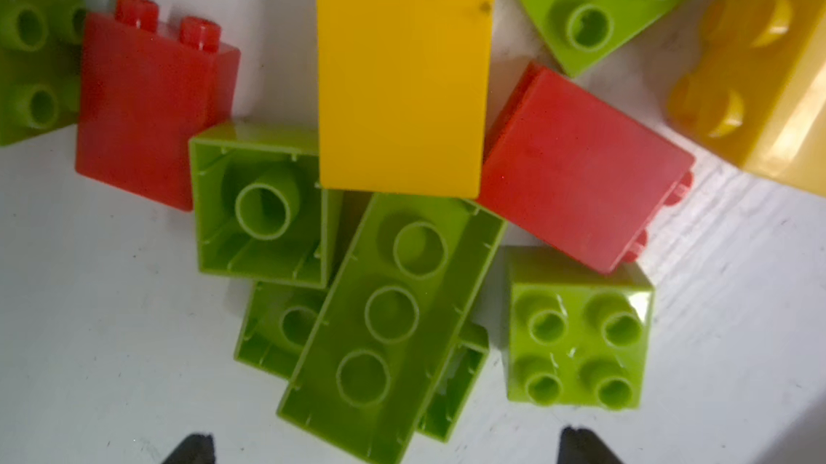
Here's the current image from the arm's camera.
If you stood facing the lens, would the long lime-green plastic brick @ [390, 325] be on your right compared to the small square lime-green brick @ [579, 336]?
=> Yes
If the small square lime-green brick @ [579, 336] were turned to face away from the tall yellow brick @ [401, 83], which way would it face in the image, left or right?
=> Right
